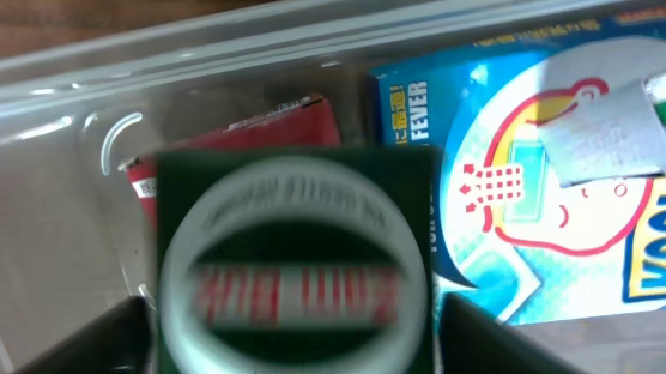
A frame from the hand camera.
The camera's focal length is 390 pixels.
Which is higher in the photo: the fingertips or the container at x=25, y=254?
the container at x=25, y=254
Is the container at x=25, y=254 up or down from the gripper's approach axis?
down
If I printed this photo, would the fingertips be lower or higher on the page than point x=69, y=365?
higher
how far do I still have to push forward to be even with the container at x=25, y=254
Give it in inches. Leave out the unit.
2.9
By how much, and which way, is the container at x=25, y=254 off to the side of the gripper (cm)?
left 12.0
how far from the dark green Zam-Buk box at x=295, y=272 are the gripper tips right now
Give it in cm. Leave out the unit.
2.0
